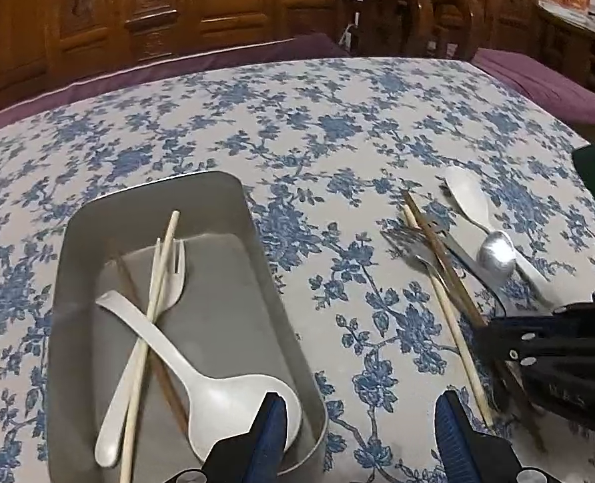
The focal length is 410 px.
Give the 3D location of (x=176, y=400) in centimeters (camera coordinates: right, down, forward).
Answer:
(-6.7, 8.2, 20.2)

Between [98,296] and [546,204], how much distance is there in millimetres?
396

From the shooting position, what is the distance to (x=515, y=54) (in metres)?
1.275

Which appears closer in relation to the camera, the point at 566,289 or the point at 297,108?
the point at 566,289

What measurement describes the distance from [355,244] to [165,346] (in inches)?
6.13

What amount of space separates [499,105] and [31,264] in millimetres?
620

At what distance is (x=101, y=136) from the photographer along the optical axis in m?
0.470

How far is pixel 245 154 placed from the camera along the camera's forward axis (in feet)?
1.335

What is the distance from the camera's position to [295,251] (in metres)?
0.296

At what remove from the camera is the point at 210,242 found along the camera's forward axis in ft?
0.987

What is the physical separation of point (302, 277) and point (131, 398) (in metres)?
0.137

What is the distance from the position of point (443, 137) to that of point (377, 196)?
0.513 ft

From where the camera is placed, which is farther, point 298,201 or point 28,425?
point 298,201

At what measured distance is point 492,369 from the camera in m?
0.215

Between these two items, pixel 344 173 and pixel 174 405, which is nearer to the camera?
pixel 174 405

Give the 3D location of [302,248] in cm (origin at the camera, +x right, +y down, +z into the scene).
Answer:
(0.4, 0.5, 29.7)

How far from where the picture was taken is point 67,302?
21.3 cm

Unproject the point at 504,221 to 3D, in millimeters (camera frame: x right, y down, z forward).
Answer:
(178, -21, 324)

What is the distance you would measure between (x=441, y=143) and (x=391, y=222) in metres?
0.167

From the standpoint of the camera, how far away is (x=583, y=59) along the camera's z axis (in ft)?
3.566

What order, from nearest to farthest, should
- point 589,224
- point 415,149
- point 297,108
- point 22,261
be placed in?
point 22,261, point 589,224, point 415,149, point 297,108

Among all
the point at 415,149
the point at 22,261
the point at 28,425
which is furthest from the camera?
the point at 415,149

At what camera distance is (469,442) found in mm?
82
